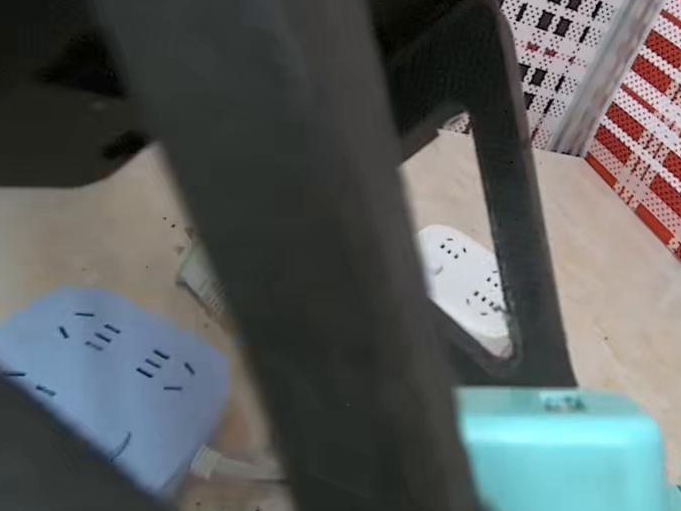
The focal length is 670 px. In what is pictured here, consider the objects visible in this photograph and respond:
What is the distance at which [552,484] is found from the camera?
0.07 metres

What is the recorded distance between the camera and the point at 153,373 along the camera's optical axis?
1.092 ft

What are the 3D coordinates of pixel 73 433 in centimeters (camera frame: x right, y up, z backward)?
(-2.0, -1.3, -6.1)

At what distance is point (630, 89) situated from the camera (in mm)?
828

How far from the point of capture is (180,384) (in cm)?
33.2

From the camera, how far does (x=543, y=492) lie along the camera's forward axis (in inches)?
2.89

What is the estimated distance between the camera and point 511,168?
0.410ft

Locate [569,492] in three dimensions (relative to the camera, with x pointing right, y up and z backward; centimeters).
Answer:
(2.6, -2.4, -7.3)

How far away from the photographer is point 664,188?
78.3 cm

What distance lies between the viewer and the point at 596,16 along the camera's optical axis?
79.9 cm

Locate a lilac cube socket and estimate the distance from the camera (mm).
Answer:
(113, 372), 326 mm
